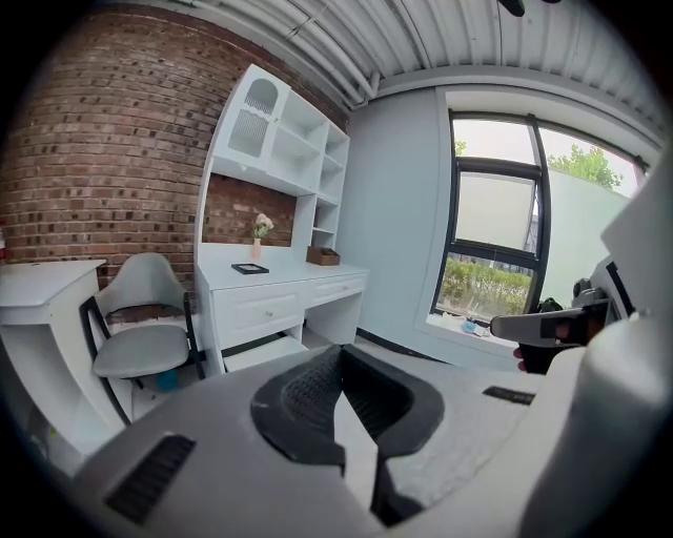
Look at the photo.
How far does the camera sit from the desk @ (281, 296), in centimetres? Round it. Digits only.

61

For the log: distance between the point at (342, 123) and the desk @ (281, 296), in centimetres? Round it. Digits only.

214

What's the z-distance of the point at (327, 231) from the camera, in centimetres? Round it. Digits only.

128

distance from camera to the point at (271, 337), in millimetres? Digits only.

820

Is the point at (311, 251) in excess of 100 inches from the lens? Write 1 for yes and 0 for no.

0

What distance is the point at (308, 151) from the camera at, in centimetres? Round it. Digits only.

104

